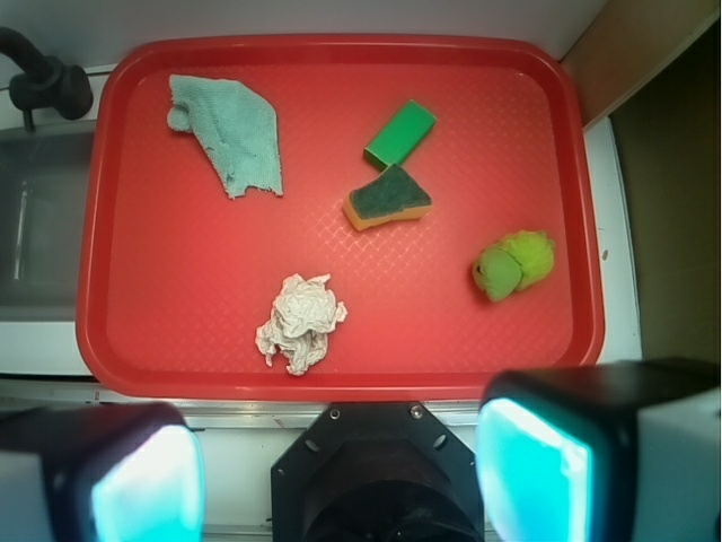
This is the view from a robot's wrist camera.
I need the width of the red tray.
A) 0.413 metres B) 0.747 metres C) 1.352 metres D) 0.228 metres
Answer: A) 0.413 metres
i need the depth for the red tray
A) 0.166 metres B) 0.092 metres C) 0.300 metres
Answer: C) 0.300 metres
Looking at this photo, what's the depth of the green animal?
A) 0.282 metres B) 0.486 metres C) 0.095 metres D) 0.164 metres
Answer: A) 0.282 metres
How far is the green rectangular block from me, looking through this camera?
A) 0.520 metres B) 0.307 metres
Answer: B) 0.307 metres
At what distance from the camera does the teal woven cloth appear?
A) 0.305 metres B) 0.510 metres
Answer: A) 0.305 metres
